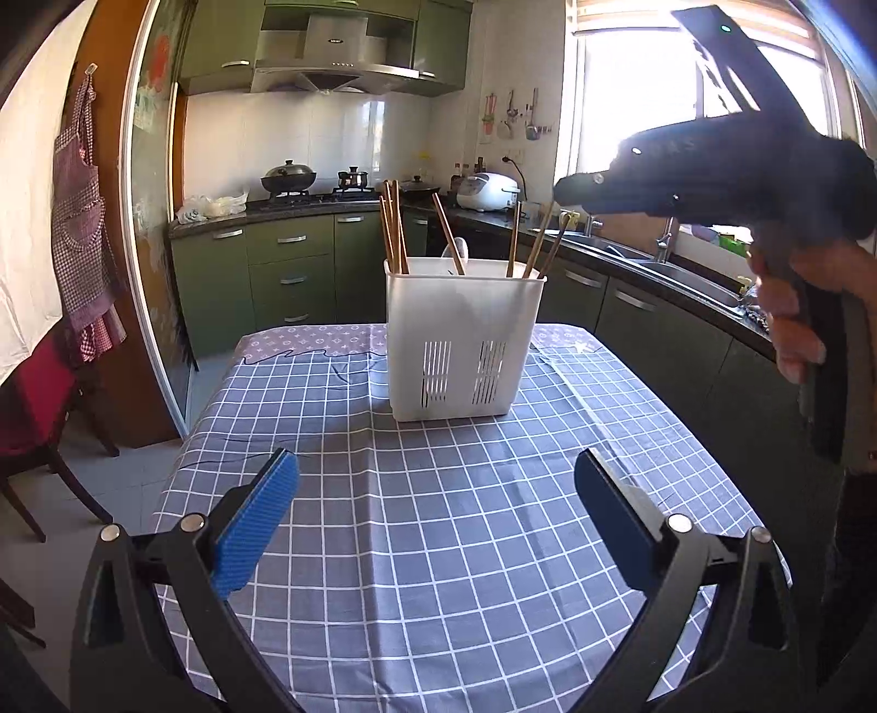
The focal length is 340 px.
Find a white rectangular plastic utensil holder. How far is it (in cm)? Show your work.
Position in the image: (458, 335)
Edges: (387, 340), (531, 336)
Span in the image = √((531 − 387)² + (340 − 336)²) = 144 px
Physical span ≈ 13.7 cm
Depth = focal length × physical span ÷ span in the image = 340 × 13.7 ÷ 144 = 32.3 cm
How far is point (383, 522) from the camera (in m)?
0.243
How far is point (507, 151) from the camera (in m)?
1.691
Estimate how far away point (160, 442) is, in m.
1.073
